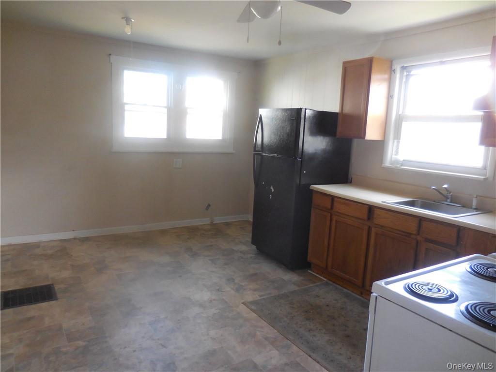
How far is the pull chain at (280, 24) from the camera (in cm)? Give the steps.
Edges: (280, 5), (280, 46)
True span ≈ 25.1 cm
Span in the image = 46 − 5 = 41 px
Focal length ≈ 360 px
Depth = focal length × true span ÷ span in the image = 360 × 25.1 ÷ 41 = 220.4 cm
